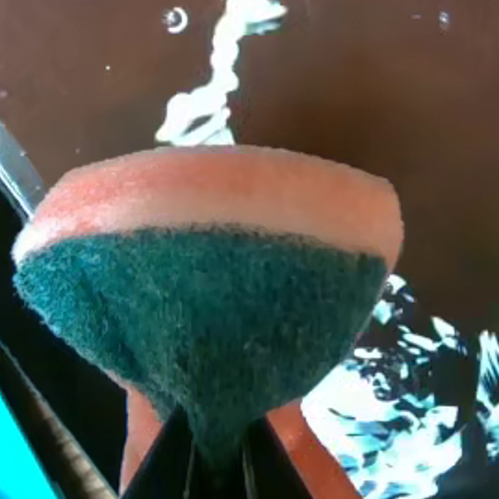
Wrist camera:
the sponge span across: 4.4 centimeters.
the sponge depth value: 8.0 centimeters.
